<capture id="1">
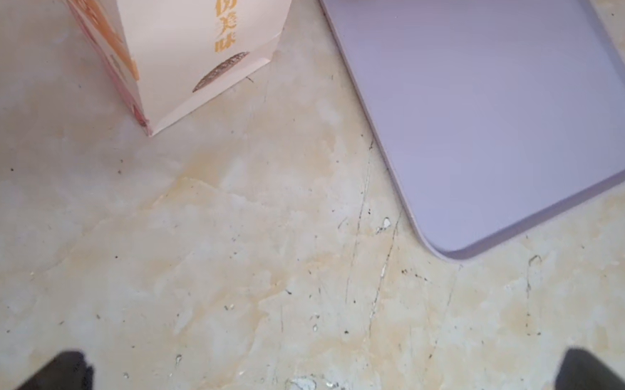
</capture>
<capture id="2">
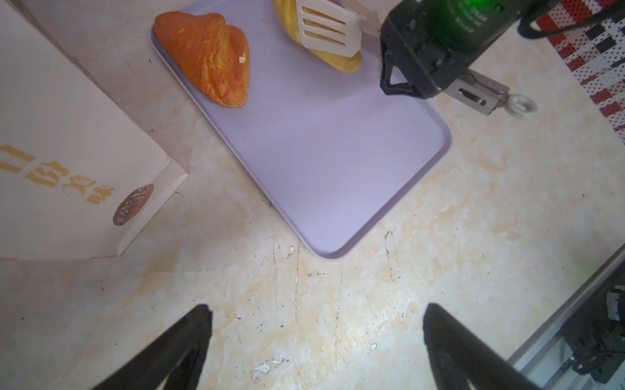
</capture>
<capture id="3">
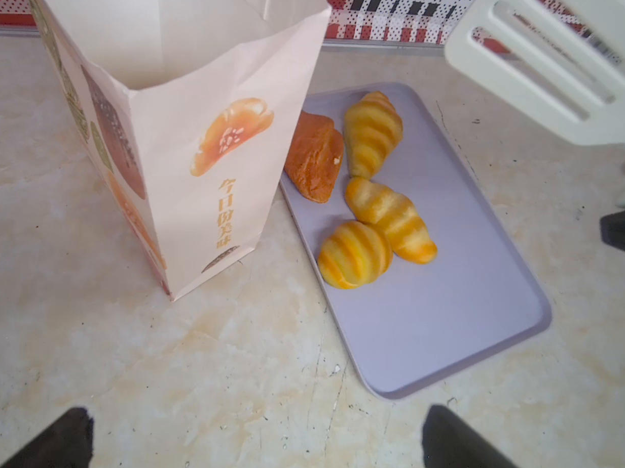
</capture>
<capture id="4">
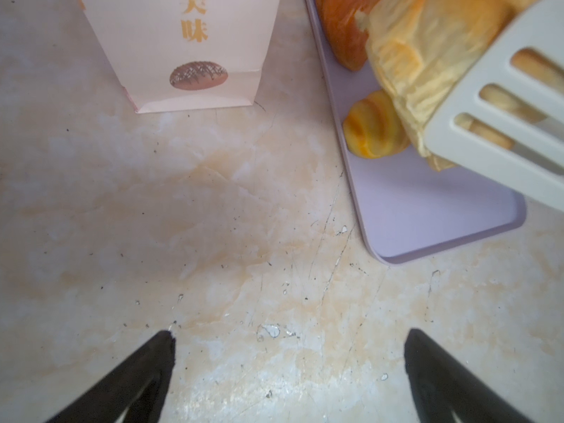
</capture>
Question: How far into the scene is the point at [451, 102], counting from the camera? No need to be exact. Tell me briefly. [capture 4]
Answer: 87mm, roughly.

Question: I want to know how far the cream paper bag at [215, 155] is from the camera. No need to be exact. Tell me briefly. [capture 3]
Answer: Around 192mm.

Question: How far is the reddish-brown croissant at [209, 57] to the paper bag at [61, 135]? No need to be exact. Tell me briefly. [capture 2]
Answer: I'd say 176mm.

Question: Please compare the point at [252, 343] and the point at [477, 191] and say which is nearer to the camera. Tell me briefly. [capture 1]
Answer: It looks like the point at [252, 343] is nearer.

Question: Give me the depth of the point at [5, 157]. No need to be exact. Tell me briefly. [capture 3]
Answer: 349mm from the camera.

